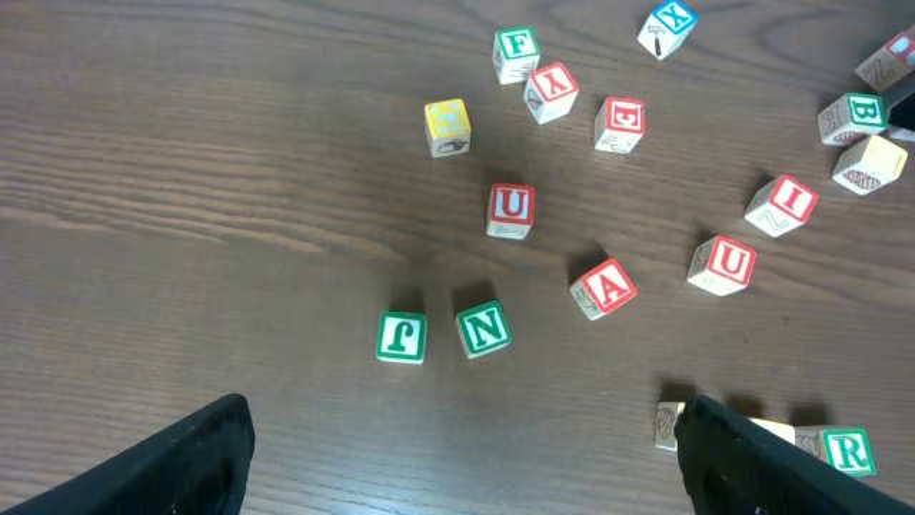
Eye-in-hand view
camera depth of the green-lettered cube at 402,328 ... 30.2 cm
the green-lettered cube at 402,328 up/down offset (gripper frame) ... 10.1 cm down
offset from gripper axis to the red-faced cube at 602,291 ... 9.7 cm to the right, then 8.7 cm down
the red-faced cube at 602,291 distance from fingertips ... 24.1 cm
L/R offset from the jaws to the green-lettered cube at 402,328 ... 3.7 cm to the left
